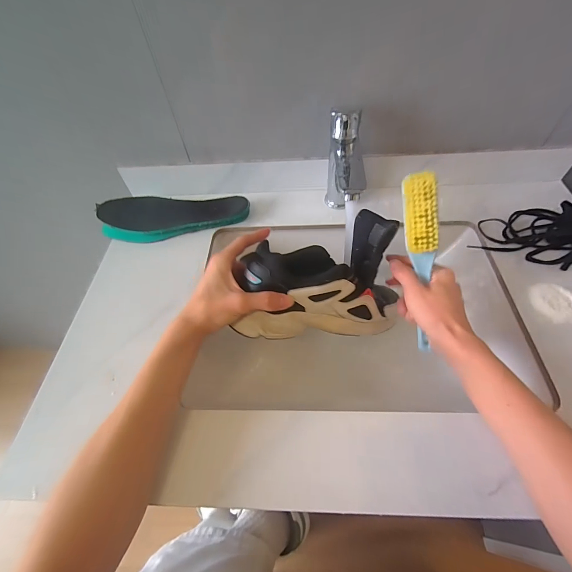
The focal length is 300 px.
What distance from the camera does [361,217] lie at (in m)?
0.44

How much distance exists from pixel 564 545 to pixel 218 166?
630 millimetres

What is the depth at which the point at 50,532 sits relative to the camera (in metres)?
0.24

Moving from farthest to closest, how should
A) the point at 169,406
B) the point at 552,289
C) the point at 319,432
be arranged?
the point at 552,289 > the point at 319,432 > the point at 169,406

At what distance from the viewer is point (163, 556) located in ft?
1.41

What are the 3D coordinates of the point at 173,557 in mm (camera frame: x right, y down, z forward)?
(-161, 388, 427)

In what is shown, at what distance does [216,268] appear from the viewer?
1.179 ft

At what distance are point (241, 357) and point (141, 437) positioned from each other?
0.596 ft

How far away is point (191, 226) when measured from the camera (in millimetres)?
508

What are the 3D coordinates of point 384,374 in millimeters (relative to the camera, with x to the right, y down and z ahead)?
(161, 146, 490)

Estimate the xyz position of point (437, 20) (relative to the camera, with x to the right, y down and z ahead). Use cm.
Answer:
(26.2, -46.0, 51.7)

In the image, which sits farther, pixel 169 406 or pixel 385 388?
pixel 385 388

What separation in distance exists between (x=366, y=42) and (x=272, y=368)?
0.62 m

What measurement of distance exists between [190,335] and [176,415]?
89mm

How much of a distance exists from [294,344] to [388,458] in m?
0.21

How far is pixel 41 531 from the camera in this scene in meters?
0.24

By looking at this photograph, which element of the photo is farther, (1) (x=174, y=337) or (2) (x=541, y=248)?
(2) (x=541, y=248)

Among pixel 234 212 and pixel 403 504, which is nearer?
pixel 403 504

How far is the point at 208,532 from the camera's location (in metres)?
0.47

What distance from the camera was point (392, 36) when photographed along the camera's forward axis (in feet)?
1.81

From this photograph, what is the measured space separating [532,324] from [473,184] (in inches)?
11.61

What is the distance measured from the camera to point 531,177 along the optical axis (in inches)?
20.96

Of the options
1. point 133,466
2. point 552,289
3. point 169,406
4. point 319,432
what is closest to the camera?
point 133,466
